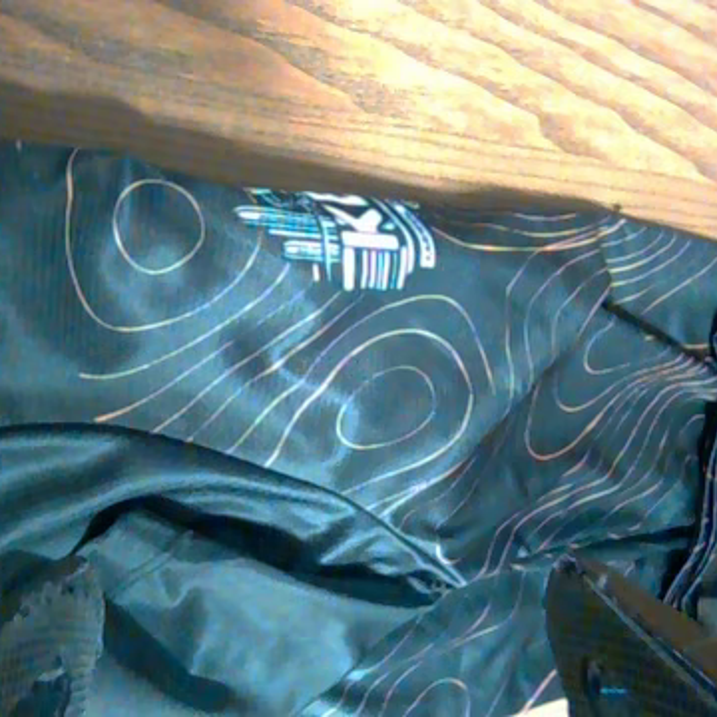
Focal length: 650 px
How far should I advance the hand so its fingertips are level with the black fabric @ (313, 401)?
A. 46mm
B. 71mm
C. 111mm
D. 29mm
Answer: C. 111mm
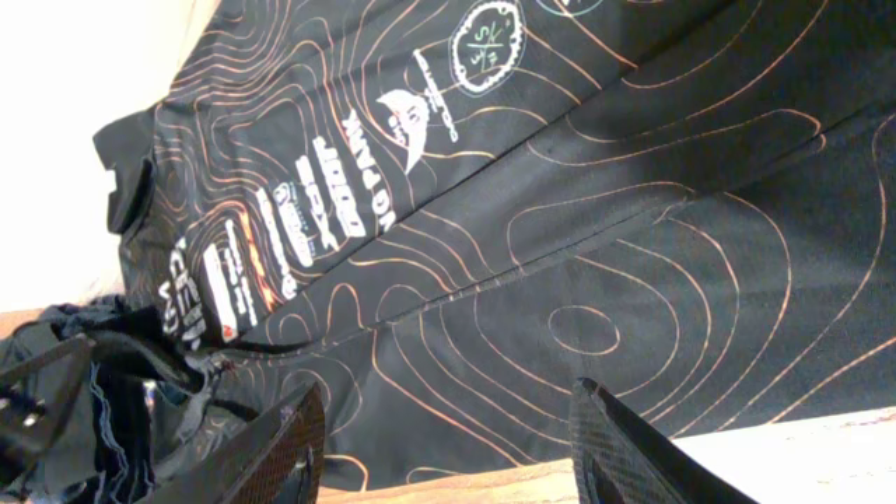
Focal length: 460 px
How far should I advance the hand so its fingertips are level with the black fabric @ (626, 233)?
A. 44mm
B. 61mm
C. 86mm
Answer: C. 86mm
